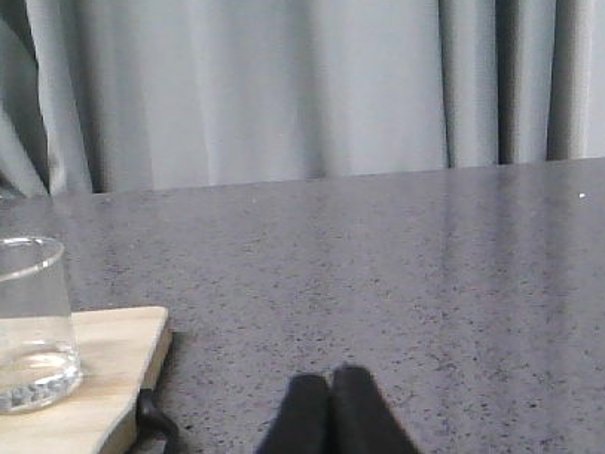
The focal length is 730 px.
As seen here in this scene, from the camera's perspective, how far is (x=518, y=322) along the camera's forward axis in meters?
0.389

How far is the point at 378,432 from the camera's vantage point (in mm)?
91

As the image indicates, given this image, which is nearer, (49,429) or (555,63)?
(49,429)

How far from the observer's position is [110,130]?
2.379ft

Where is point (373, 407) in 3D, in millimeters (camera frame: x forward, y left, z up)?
(98, -10, -24)

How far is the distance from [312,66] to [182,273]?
0.942 feet

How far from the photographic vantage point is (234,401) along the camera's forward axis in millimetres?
337

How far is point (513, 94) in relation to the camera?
709 millimetres

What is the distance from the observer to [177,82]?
0.703m

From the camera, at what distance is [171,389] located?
1.156 feet

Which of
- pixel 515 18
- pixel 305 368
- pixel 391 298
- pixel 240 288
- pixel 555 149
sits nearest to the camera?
pixel 305 368

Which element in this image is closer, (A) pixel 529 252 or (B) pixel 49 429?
(B) pixel 49 429

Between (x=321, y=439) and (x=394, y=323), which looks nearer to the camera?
(x=321, y=439)

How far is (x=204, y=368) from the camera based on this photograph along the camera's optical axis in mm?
369

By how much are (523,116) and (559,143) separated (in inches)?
2.05

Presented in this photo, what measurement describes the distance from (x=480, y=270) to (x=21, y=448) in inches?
11.35

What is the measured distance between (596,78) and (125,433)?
1.878 ft

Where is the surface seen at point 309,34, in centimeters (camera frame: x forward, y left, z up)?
(68.6, -0.7, 18.1)

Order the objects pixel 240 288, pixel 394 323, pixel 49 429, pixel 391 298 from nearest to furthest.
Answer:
pixel 49 429
pixel 394 323
pixel 391 298
pixel 240 288

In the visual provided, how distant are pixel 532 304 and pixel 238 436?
19.1 centimetres

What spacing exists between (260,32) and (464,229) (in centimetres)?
27.8

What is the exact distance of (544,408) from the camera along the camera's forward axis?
310 millimetres

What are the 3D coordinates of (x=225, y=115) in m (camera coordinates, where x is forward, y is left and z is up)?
(0.695, 0.073, 0.106)
